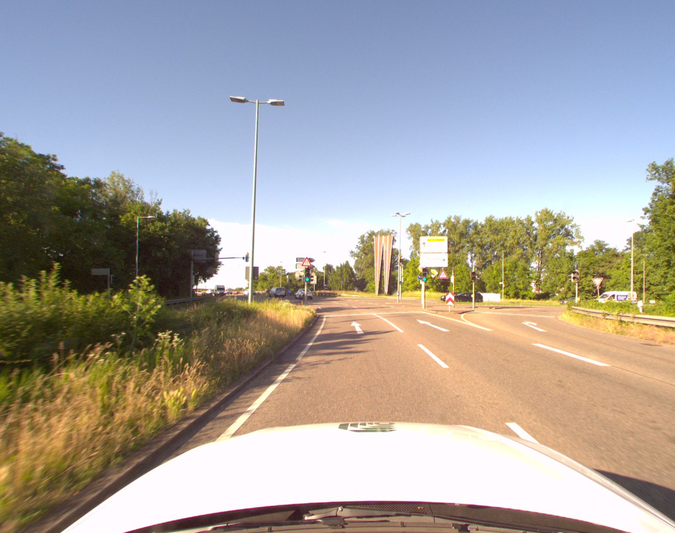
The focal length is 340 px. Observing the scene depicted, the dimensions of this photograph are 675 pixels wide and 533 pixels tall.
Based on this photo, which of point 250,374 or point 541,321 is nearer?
point 250,374

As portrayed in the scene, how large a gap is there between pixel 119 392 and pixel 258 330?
16.8 ft

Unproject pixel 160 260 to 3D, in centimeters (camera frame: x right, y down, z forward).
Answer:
(-1813, -47, 3699)

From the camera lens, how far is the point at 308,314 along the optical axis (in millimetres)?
17859

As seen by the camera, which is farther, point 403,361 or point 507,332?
point 507,332

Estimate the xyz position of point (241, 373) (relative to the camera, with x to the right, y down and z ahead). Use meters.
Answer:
(-1.73, 1.93, 6.28)

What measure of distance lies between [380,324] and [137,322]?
1079 centimetres

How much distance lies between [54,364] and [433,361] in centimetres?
632

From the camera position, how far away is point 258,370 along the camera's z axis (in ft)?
22.0

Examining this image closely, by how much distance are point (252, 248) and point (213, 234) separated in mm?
48200

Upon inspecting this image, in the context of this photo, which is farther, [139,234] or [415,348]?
[139,234]

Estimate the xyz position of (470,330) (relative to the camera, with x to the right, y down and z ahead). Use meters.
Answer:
(5.06, 2.42, 12.58)

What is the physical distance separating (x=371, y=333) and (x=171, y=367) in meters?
7.94

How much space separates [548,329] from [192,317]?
12810 mm

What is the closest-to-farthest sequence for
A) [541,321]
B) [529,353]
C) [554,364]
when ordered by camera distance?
[554,364] < [529,353] < [541,321]

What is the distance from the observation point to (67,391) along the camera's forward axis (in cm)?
410

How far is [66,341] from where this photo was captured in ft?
16.7

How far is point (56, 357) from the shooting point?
15.7 ft

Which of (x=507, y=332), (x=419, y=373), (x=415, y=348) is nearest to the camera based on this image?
(x=419, y=373)

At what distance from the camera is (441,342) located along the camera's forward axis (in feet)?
32.4

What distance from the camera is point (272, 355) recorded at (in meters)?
8.07

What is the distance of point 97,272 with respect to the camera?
25.6 m

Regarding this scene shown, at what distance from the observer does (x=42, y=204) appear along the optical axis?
65.5ft
